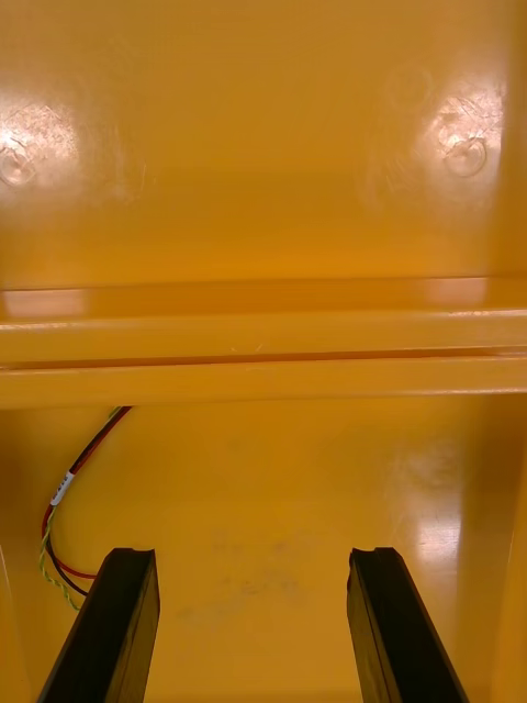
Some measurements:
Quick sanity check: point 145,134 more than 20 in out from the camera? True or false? False
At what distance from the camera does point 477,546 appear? Depth: 10.1 in.
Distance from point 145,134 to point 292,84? That's roughly 2.8 in.
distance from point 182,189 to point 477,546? That's roughly 10.3 in.
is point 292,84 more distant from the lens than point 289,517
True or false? False
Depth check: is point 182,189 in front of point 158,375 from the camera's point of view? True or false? False
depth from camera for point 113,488 Roughly 9.5 in from the viewpoint.
